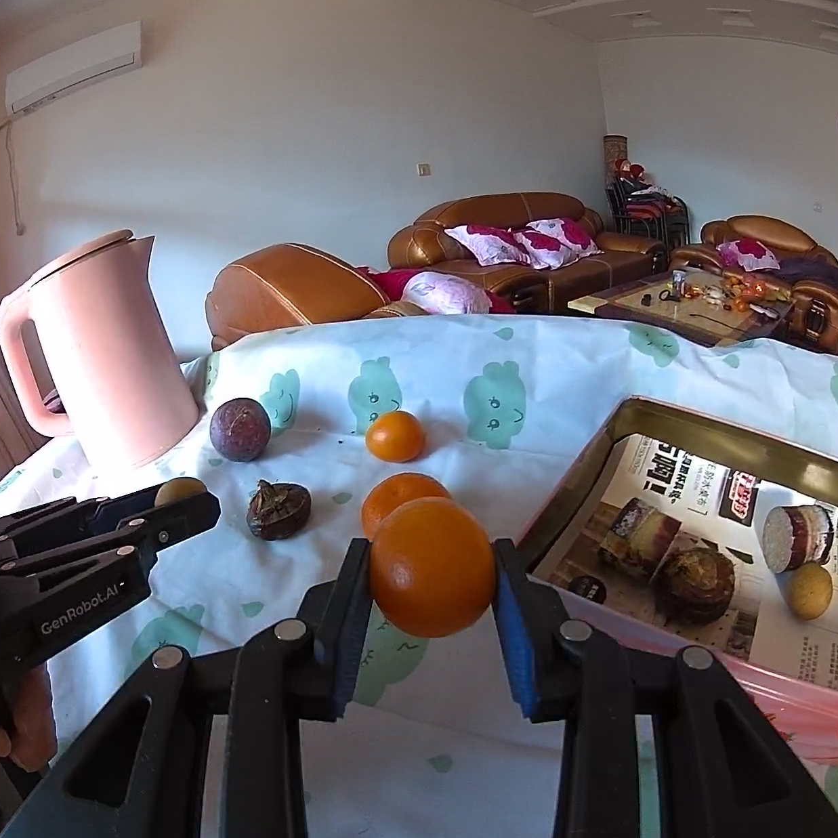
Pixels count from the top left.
To get the orange at (432,565) over to the pink kettle, would it have to go right or left in the image?
Answer: left
Seen from the camera, does the pink kettle have to move closer or farther to get over to the orange at (432,565)?
Answer: closer
Which side of the image would the dark fruit at (240,431) move toward on its way to the orange at (432,565), the left or the right?
Answer: right
The dark fruit at (240,431) is the goal; which way does the orange at (432,565) move relative to the camera: farther or closer?
Answer: farther
